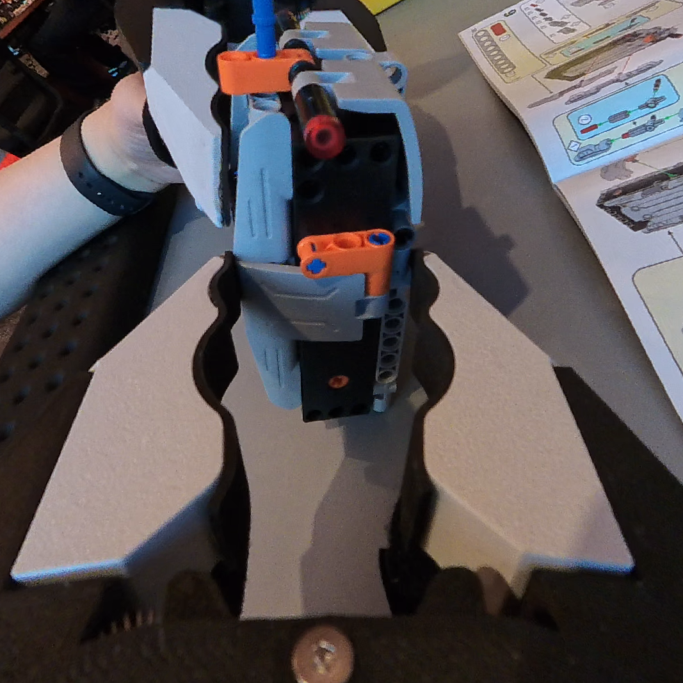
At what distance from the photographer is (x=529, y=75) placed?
25.0 cm

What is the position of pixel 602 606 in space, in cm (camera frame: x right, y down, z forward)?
(2.9, 2.9, 6.1)

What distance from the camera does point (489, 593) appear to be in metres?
0.070

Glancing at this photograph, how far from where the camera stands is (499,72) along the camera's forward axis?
27.1 centimetres

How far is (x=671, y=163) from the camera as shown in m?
0.183

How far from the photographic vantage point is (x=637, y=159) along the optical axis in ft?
0.633

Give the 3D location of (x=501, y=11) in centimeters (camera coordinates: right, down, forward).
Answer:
(10.2, -21.2, 31.3)

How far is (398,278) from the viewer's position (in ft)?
0.452

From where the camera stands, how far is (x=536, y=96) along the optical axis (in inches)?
9.02

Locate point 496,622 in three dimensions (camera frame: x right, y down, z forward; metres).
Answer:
(0.016, 0.028, 0.056)

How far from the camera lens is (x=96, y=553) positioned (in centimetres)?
6.5

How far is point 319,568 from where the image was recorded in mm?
167
